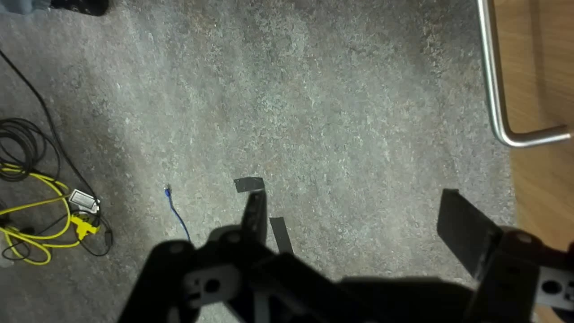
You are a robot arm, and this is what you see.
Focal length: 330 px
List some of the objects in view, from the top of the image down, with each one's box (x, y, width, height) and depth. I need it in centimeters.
metal door handle: [477, 0, 95, 148], 16.5 cm
wooden door: [495, 0, 79, 322], 17.3 cm
black cable: [0, 50, 113, 206], 128.9 cm
black cable: [0, 118, 61, 64], 118.0 cm
black tape strip: [234, 177, 31, 15], 108.4 cm
silver metal adapter: [68, 189, 32, 25], 123.8 cm
yellow connector: [70, 213, 30, 27], 127.3 cm
black tape strip: [270, 217, 24, 37], 111.3 cm

